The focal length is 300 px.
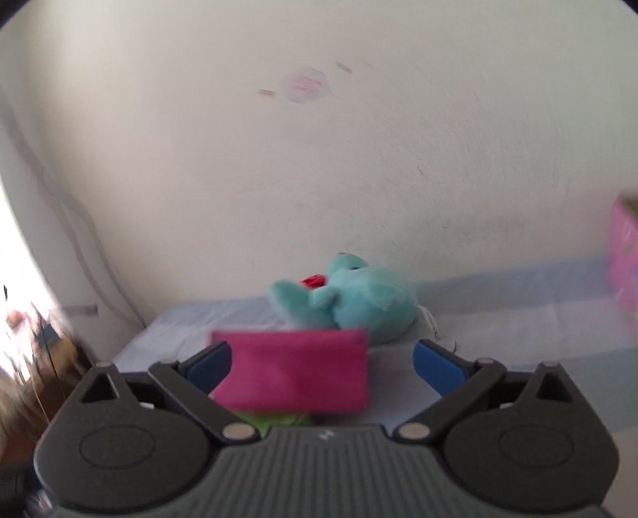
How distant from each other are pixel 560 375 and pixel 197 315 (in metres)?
0.42

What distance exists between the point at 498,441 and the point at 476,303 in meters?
0.20

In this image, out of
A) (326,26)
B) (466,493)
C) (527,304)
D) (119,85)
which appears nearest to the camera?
(466,493)

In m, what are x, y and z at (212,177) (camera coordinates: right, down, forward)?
(-0.119, -0.101, 0.279)

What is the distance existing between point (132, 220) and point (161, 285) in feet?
0.39

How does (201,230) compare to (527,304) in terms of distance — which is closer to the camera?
(527,304)

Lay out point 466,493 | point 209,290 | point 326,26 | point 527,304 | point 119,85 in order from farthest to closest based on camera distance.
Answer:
point 209,290, point 119,85, point 527,304, point 326,26, point 466,493

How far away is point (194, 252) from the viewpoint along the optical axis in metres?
0.36

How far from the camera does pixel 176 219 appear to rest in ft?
1.09

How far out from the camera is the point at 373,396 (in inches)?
7.26

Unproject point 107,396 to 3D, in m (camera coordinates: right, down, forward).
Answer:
(-0.066, 0.037, 0.065)

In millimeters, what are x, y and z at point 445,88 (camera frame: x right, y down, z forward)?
(85, -134, 170)

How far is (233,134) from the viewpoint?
0.24 meters

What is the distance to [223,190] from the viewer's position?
285 millimetres

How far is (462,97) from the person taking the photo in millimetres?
169

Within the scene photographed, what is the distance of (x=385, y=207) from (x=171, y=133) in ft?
0.78

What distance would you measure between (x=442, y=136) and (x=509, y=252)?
4.53 inches

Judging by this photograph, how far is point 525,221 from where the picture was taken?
8.01 inches

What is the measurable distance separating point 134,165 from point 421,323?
1.244ft

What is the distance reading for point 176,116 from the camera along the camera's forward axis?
0.25 meters

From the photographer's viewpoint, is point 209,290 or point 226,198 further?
point 209,290

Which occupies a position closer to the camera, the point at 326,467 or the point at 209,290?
the point at 326,467

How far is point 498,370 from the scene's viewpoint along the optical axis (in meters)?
0.08
